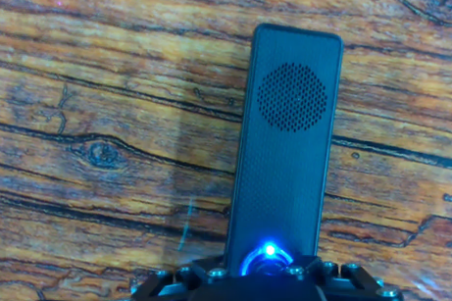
Give me the longest visible dimension of the speaker at pixel (292, 81).
about 0.143 m
Determine the physical width of the speaker at pixel (292, 81).
about 0.058 m
Report the depth value at the speaker at pixel (292, 81).
about 0.283 m
